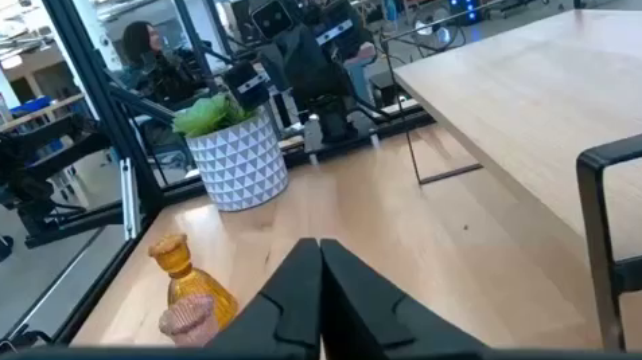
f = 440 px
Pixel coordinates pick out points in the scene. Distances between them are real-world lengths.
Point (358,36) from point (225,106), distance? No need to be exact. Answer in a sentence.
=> Point (358,36) and point (225,106) are 211 mm apart.
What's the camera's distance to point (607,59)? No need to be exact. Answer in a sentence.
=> The distance between the lens and point (607,59) is 300 mm.
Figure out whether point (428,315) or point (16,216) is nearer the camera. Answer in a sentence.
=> Between point (16,216) and point (428,315), the one more in the foreground is point (428,315).
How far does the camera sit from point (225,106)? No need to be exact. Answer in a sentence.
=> The distance from the camera to point (225,106) is 636 mm.
